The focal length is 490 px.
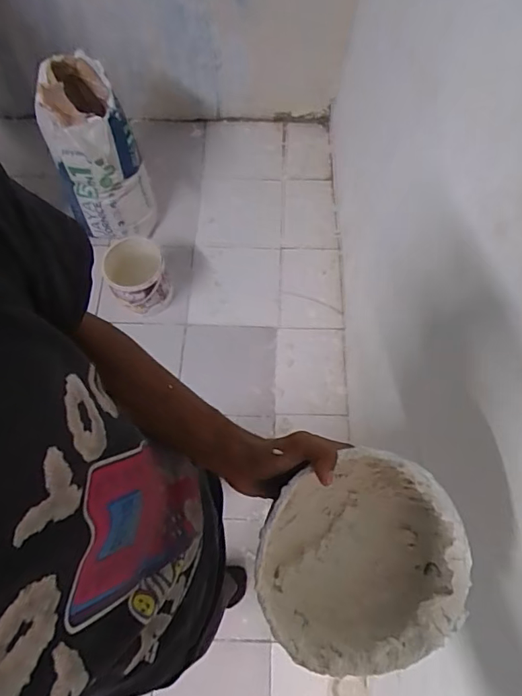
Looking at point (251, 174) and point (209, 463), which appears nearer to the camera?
point (209, 463)

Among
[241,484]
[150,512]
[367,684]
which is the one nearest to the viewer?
[150,512]

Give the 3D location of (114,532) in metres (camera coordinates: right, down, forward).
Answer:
(-0.095, 0.119, 0.315)

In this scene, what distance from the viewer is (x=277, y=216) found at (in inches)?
61.59

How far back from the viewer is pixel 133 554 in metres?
0.351

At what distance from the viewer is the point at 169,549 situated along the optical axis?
1.333ft

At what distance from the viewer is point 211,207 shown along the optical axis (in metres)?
1.533

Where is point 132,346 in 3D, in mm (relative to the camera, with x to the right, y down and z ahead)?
(-126, -2, 479)

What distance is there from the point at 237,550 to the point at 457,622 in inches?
36.33

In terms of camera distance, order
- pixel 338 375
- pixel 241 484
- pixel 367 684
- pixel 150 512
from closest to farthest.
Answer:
1. pixel 150 512
2. pixel 241 484
3. pixel 367 684
4. pixel 338 375

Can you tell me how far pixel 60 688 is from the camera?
0.263 m

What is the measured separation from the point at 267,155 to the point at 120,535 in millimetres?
1535

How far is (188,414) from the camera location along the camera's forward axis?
466 millimetres

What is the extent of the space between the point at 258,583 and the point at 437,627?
15.9 cm

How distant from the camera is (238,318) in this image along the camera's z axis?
147.2 cm

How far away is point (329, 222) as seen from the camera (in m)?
1.564

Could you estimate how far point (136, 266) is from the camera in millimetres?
1355

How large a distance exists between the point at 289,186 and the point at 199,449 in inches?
52.12

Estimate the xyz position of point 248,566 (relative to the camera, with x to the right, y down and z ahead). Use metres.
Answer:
(-0.032, 0.564, 1.262)

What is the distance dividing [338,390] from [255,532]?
450 mm

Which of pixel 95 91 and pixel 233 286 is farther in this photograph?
pixel 233 286

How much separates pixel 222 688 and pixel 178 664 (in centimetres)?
78.7
